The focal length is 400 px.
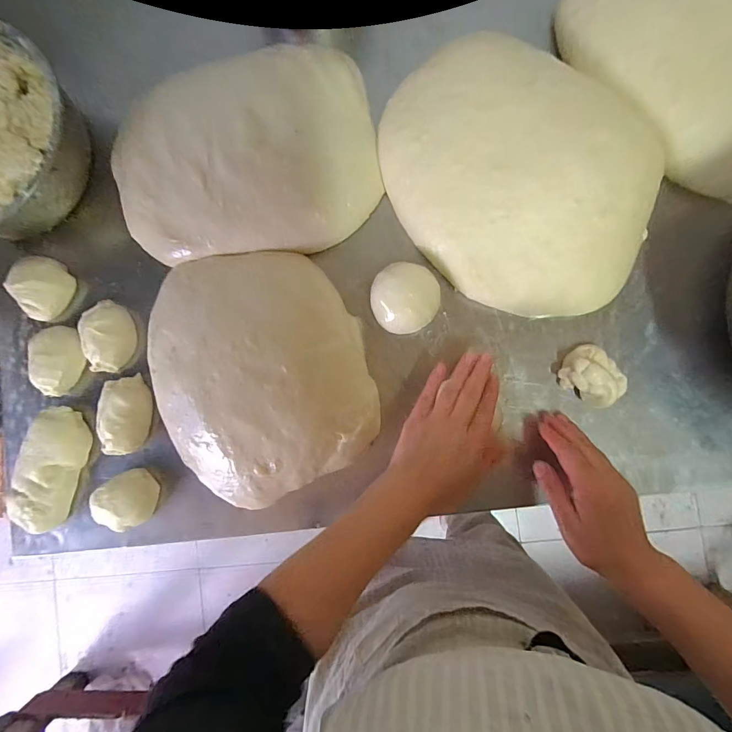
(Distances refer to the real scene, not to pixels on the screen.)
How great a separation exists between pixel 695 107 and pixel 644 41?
8.8 cm

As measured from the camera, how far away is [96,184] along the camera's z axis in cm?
53.0

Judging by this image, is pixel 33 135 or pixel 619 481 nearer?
pixel 619 481

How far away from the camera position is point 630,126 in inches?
16.64

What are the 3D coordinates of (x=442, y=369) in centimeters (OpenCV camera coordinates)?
(8.1, 0.3, 42.6)

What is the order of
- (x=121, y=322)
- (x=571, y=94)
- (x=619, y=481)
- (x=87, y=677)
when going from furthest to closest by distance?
(x=87, y=677), (x=121, y=322), (x=571, y=94), (x=619, y=481)

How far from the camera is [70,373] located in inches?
19.41

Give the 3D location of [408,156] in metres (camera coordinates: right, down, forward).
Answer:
(0.046, -0.227, 0.437)

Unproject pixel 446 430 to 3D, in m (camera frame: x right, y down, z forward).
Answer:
(0.078, 0.063, 0.393)

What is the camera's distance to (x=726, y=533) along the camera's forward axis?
1.20 metres

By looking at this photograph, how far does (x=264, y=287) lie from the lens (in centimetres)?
44.1

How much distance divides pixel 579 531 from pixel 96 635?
1703 mm

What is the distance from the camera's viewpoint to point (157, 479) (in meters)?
0.49

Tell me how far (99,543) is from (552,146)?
2.208 feet

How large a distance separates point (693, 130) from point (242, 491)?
632 mm

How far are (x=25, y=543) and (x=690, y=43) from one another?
94.5 cm

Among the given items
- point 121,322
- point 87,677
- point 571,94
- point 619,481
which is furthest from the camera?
point 87,677

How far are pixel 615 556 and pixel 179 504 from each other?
469 millimetres

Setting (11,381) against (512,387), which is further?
(11,381)

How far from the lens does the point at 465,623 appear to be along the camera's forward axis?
37.9cm

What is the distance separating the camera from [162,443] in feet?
1.64

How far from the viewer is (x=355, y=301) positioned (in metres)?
0.49

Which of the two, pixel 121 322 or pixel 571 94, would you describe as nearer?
pixel 571 94
